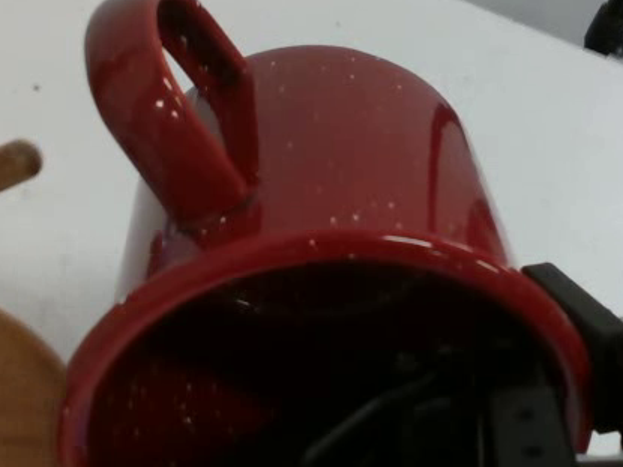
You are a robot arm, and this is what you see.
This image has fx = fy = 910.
How far is the surface at (x=140, y=446) from the surface at (x=216, y=260)? I need it in cm. -> 6.1
Less than 8 centimetres between the lens and the surface at (x=140, y=446)? Yes or no? -> No.
depth check: the surface at (x=599, y=66) vs the surface at (x=216, y=260), which is farther -> surface at (x=599, y=66)
distance from the surface at (x=12, y=203) to the surface at (x=204, y=155)? I need it in cm. -> 28.6
I'd like to know which is nearer the camera: the surface at (x=204, y=155) or the surface at (x=12, y=203). -> surface at (x=204, y=155)
Looking at this photo, what's the depth of the surface at (x=77, y=35)? I need it in cm. -> 46.6
